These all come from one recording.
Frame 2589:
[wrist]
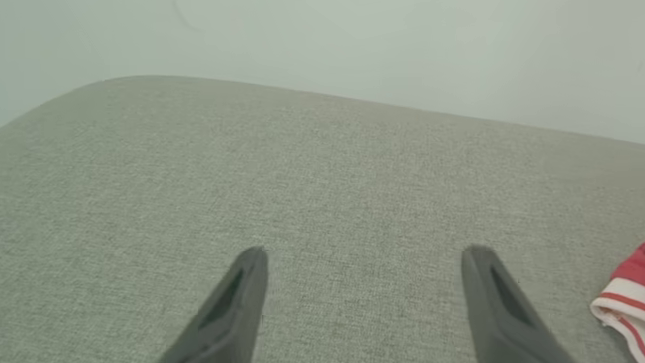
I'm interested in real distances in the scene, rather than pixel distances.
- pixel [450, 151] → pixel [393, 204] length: 3.9 inches
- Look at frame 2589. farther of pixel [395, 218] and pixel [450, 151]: pixel [450, 151]
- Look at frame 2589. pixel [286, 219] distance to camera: 10.9 inches
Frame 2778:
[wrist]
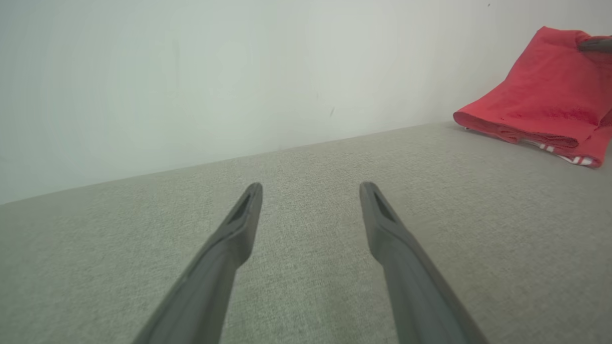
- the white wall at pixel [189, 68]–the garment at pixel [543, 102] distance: 22.0 inches
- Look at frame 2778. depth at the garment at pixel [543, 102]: 13.3 inches
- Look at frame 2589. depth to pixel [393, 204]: 11.5 inches
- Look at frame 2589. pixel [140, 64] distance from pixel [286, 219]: 19.5 inches
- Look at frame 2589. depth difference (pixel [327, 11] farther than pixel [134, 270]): 14.5 inches
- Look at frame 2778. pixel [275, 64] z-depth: 18.3 inches
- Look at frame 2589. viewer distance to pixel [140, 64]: 27.0 inches
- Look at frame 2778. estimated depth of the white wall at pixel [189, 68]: 16.7 inches
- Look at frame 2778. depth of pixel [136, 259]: 7.1 inches
